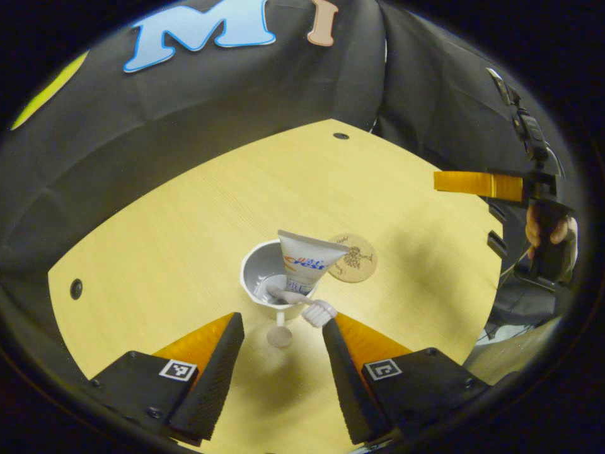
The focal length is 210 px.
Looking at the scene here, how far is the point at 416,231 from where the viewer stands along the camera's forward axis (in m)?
0.358

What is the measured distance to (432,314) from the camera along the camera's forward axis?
249 millimetres

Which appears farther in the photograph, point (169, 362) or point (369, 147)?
point (369, 147)

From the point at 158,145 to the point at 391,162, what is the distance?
0.589 meters

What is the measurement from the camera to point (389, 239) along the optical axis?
0.340m

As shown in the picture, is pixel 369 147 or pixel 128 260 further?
pixel 369 147

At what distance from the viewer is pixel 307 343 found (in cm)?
22.9

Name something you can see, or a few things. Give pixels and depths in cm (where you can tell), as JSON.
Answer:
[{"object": "counter", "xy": [176, 252], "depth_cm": 29.1}, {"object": "toothpaste", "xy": [305, 261]}, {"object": "coaster", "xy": [356, 258], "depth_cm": 30.9}, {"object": "toothbrush", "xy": [298, 301]}, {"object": "cup", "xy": [270, 285]}]

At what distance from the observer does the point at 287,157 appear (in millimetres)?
469

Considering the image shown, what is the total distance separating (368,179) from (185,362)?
0.479m

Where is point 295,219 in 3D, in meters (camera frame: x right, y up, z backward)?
(-0.011, 0.015, -0.348)

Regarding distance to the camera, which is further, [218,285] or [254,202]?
[254,202]

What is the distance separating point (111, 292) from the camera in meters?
0.218

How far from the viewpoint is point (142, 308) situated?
219mm

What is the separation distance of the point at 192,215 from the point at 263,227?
0.470 ft

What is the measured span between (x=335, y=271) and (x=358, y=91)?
0.664 m

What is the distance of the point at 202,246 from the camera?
303mm

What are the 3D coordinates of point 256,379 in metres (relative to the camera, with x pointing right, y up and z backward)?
(-0.052, -0.228, -0.186)
